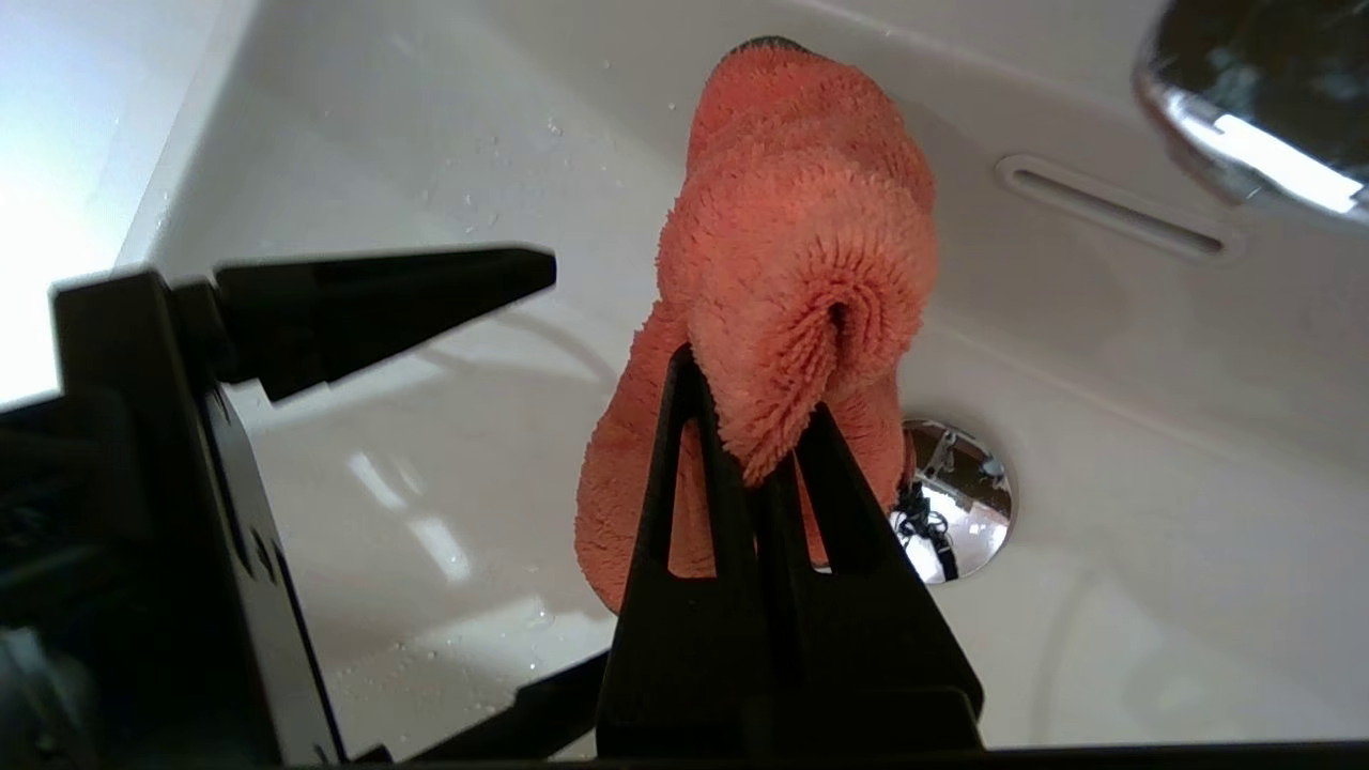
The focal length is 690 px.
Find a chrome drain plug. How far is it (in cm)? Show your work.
Pixel: (957, 503)
Edge pixels: (940, 584), (965, 432)
Apparent size = √((965 − 940)² + (584 − 432)²) = 154 px
Actual size ≈ 5.9 cm
Distance from the camera = focal length × actual size / apparent size = 690 × 5.9 / 154 = 26.4 cm
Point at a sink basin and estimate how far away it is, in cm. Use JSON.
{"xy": [1122, 600], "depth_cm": 24.8}
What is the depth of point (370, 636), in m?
0.312
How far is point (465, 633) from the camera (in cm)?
31.0
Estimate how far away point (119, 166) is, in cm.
32.2
